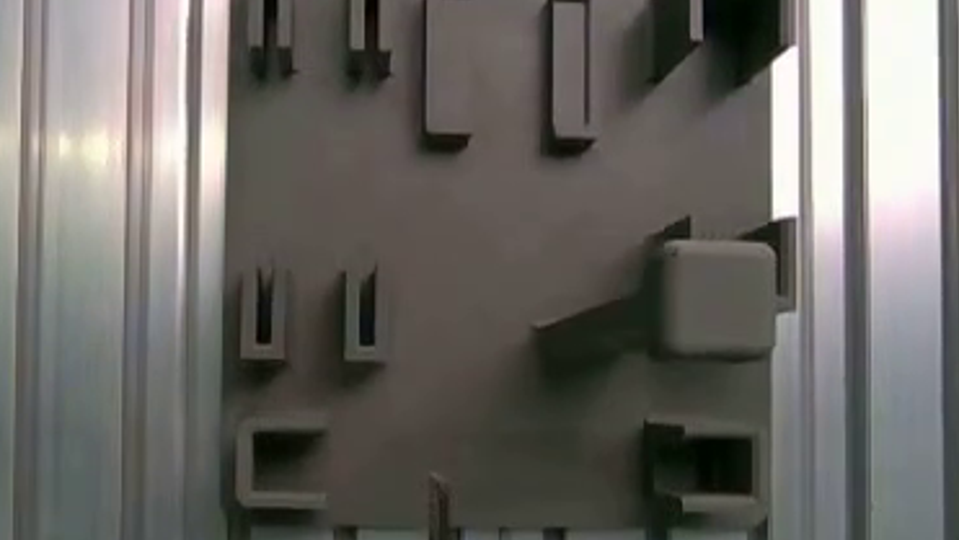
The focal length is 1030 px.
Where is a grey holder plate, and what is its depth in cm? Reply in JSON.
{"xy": [510, 264], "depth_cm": 38.2}
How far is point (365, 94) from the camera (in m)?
0.381
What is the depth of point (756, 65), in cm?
37.3
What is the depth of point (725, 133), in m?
0.388
